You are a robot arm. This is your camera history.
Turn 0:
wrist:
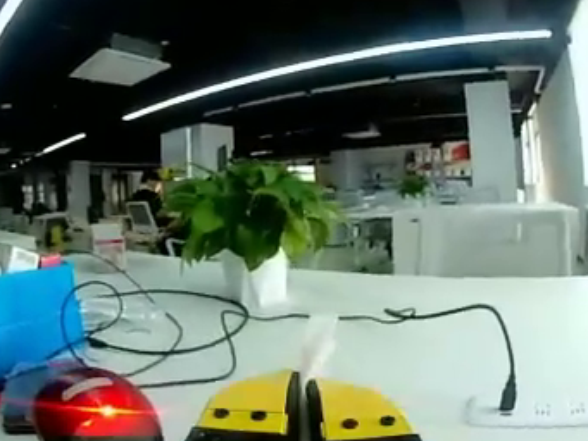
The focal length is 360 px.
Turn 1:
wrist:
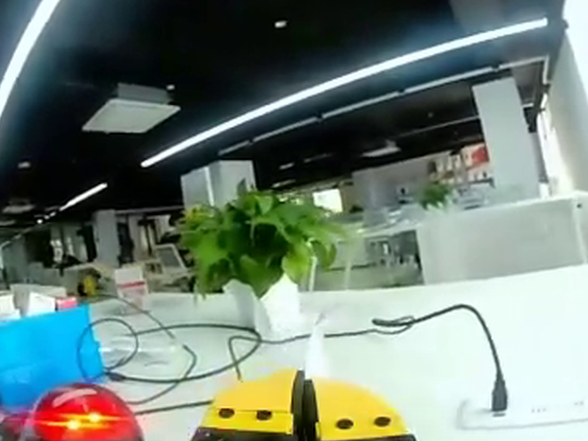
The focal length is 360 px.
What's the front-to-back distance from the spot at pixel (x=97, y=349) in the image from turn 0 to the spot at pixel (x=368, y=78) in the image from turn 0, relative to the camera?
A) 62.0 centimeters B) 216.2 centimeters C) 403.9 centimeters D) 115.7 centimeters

C

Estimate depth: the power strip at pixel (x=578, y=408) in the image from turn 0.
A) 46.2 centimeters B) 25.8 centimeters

B

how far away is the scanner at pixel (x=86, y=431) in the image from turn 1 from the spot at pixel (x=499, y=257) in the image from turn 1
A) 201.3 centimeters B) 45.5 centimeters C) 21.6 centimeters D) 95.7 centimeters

D

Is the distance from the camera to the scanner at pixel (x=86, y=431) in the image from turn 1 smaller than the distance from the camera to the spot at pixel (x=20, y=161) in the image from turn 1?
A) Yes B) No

A

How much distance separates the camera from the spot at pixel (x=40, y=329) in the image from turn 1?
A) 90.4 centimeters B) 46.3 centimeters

B

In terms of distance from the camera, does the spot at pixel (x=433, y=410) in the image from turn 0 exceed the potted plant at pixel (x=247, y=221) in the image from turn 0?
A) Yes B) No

B

